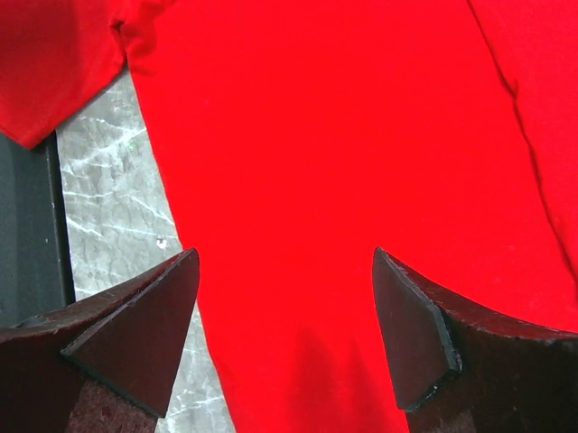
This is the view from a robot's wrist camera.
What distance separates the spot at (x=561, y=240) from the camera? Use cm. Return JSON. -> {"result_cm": 23.0}
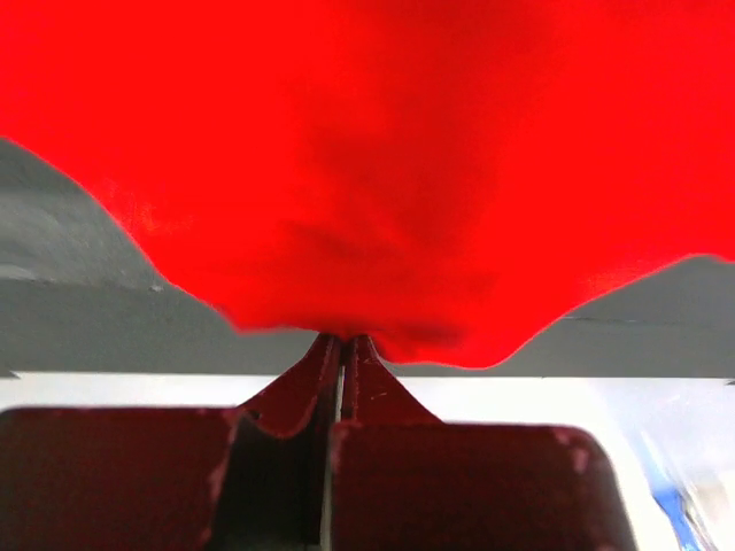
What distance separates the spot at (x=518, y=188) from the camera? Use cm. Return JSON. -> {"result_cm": 11.4}
